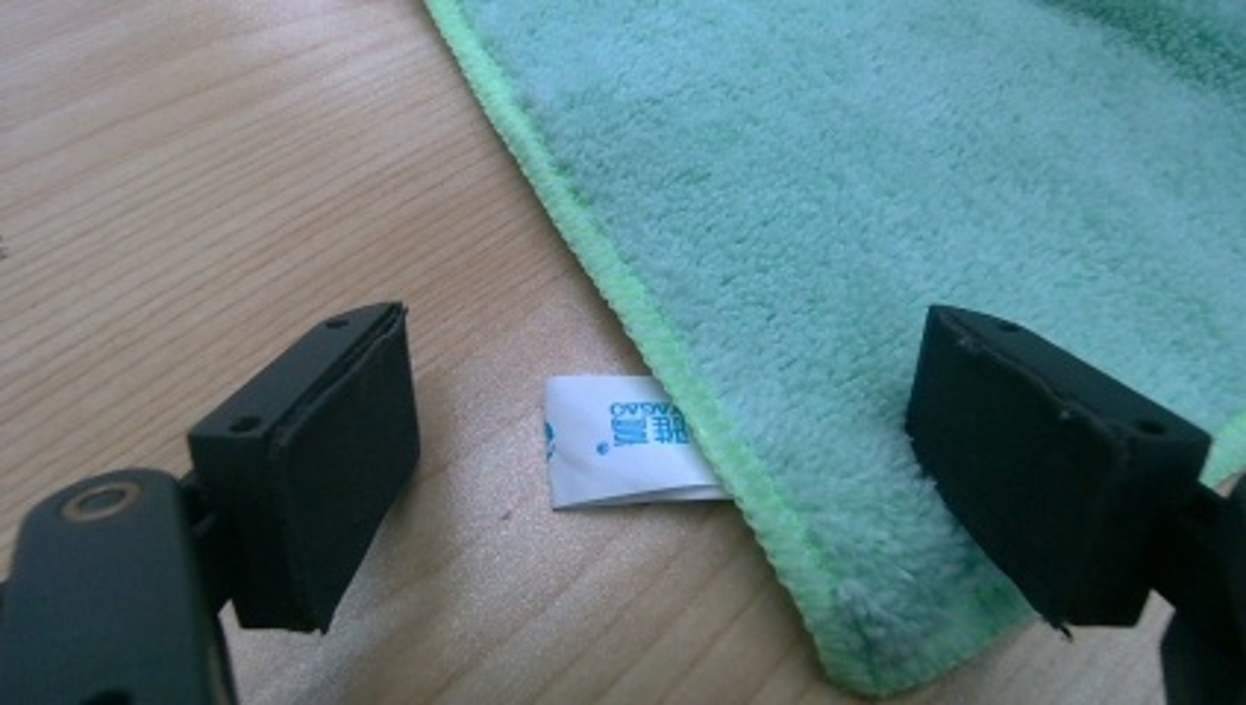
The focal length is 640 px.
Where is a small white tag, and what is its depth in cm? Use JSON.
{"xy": [624, 459], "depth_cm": 9.8}
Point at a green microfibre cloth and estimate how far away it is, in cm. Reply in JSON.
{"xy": [815, 168], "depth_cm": 11.4}
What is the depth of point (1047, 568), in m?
0.068
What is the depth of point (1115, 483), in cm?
6.0
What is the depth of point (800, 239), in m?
0.107
